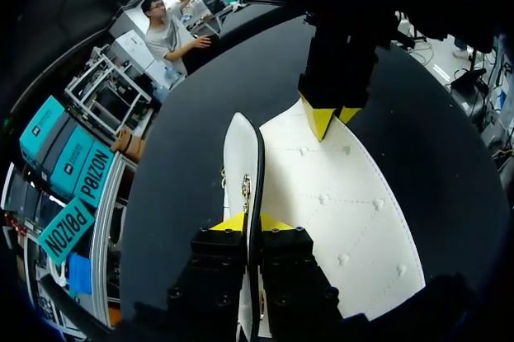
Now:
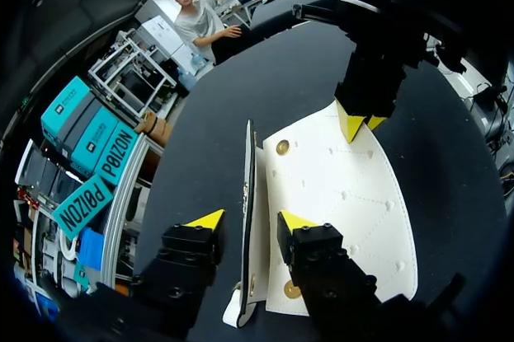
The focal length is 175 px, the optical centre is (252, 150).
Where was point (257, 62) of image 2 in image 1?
[223, 70]
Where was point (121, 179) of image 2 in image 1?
[101, 200]
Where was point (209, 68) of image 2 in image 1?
[181, 80]
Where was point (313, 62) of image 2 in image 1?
[280, 64]
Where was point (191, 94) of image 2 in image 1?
[163, 106]
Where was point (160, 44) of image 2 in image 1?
[134, 60]
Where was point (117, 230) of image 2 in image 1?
[102, 252]
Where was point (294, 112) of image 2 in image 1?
[259, 118]
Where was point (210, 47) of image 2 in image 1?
[181, 60]
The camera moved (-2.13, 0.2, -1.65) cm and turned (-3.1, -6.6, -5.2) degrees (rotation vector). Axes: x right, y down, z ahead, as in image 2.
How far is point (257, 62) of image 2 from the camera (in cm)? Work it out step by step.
Match in image 1: (223, 70)
Lens distortion: too large to triangulate
Depth by eye ~ 46.6 cm
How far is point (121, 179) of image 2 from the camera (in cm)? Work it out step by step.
Match in image 1: (101, 200)
Lens distortion: too large to triangulate
Depth by eye ~ 68.7 cm
